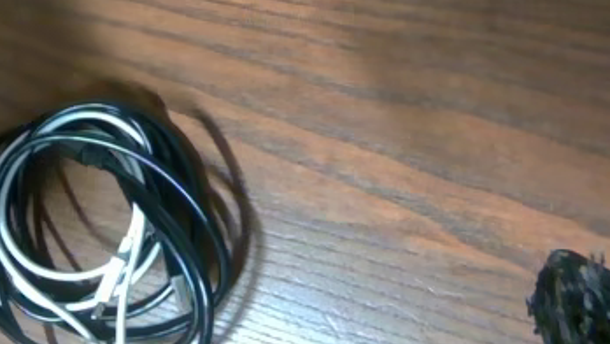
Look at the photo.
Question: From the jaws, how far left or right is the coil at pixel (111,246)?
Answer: 0.056 m left, approximately.

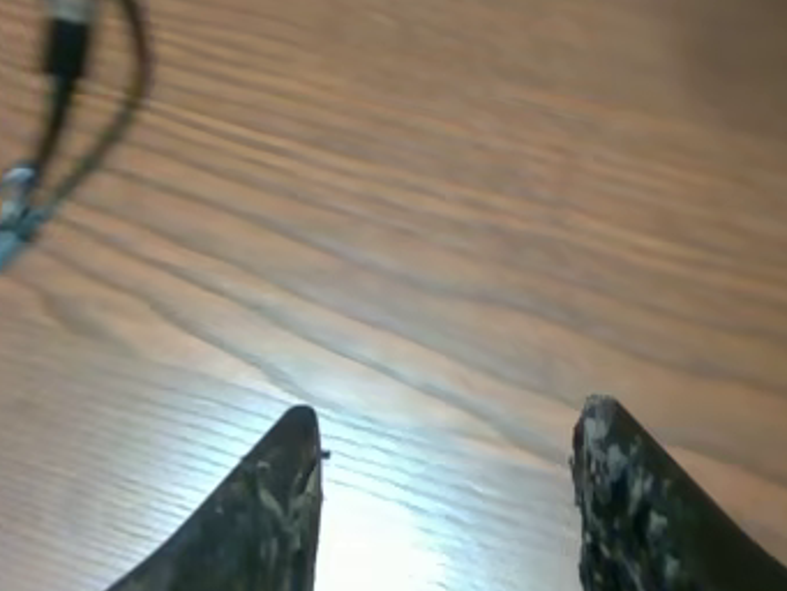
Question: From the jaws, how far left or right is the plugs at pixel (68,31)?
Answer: 0.143 m left, approximately.

